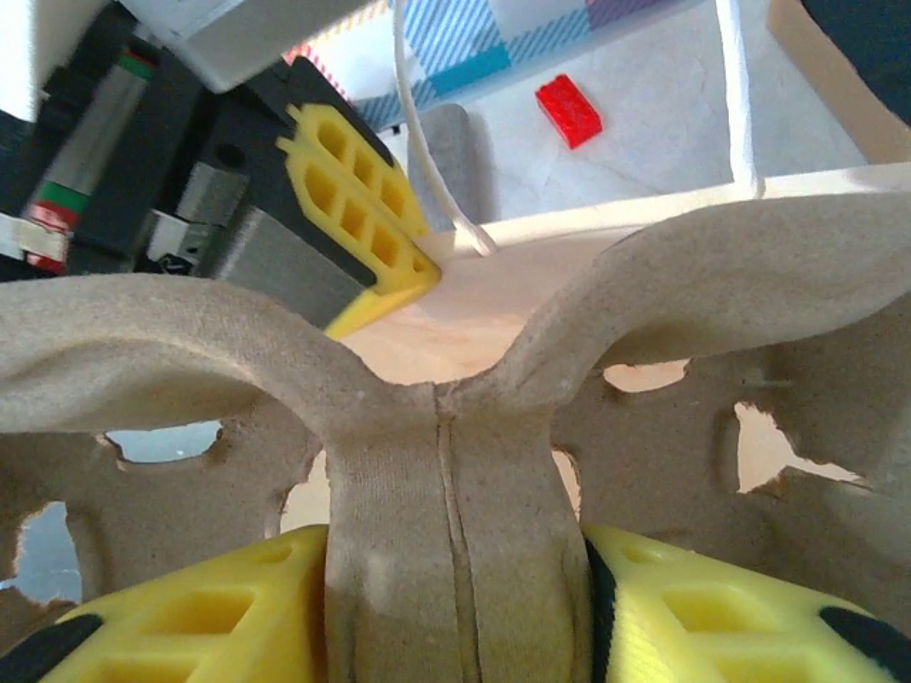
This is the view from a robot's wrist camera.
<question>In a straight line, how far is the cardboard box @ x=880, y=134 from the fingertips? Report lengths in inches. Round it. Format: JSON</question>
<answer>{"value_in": 17}</answer>
